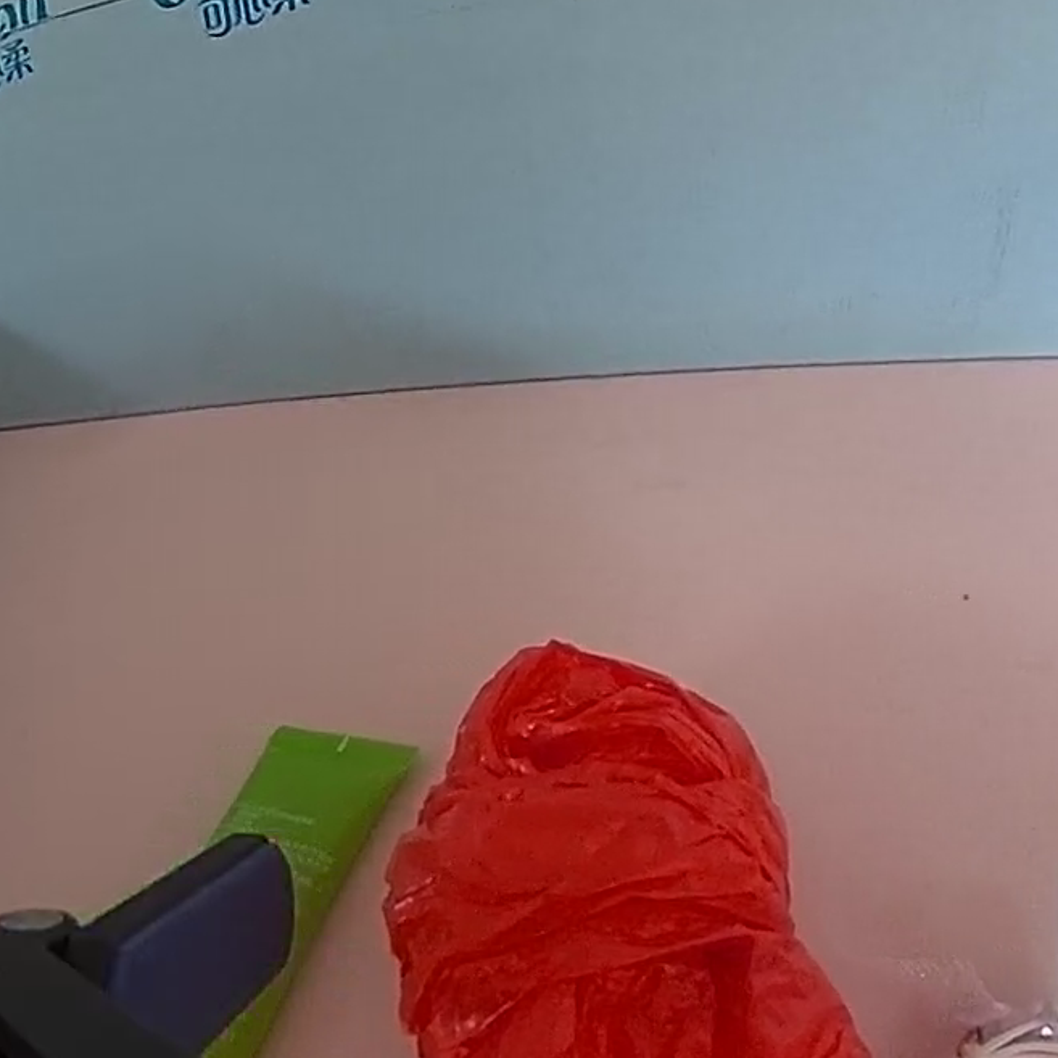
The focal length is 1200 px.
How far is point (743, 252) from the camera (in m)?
0.293
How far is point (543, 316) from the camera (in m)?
0.311
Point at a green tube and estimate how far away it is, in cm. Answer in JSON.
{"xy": [314, 789], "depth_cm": 23.0}
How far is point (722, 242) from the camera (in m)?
0.291
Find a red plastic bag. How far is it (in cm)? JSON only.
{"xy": [609, 986], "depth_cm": 14.5}
